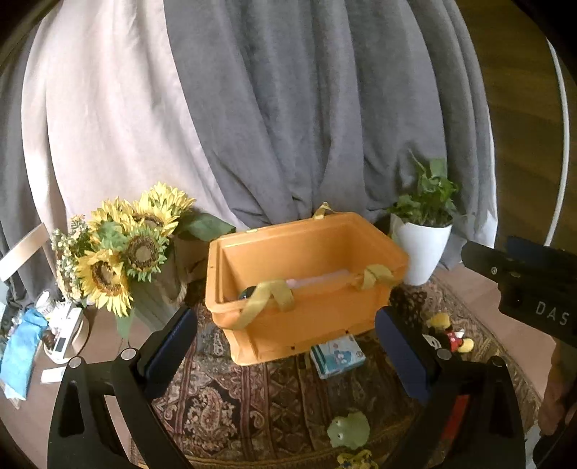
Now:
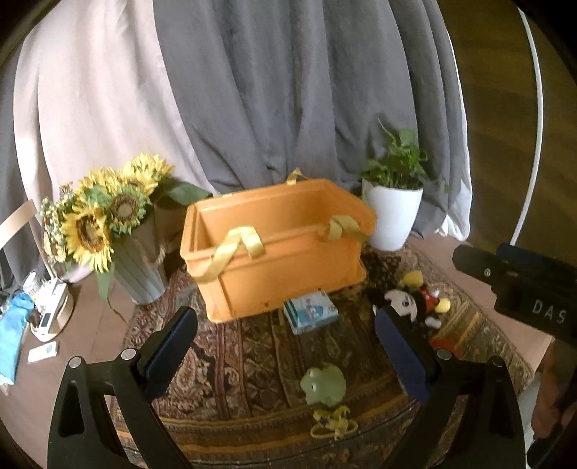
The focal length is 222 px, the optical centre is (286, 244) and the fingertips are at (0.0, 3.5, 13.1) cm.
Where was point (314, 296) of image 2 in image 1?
[342, 341]
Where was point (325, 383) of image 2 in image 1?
[351, 432]
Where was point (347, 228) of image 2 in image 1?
[380, 278]
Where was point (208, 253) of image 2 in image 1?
[236, 306]
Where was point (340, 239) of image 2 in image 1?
[373, 287]
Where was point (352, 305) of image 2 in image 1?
[378, 348]
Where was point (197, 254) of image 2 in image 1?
[224, 306]
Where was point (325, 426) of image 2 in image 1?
[347, 467]
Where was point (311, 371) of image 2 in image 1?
[339, 420]
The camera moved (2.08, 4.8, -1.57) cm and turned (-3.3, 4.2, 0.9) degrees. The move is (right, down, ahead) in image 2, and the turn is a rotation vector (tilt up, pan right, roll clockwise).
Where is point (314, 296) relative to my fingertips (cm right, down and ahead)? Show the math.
In image 1: (342, 341)
Lens distortion: too large to triangulate
Depth ≈ 34.5 cm
Right of the camera = (x − centre x) × depth ÷ focal length = (314 − 286) × 34.5 ÷ 222 = 4.4 cm
Down from the camera = (y − centre y) × depth ÷ focal length = (296 − 244) × 34.5 ÷ 222 = 8.1 cm
Offset = (right, down, depth) − fingertips = (4.4, 8.1, 34.5) − (0.0, 3.5, 13.1) = (4.4, 4.6, 21.4) cm
Between the fingers? no
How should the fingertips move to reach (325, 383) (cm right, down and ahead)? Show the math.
In image 1: (351, 432)
Lens distortion: too large to triangulate
Depth ≈ 21.7 cm
Right of the camera ≈ 4.5 cm
Down from the camera ≈ 16.0 cm
Offset = (right, down, depth) − fingertips = (4.5, 16.0, 21.7) − (0.0, 3.5, 13.1) = (4.5, 12.5, 8.6) cm
Between the fingers? no
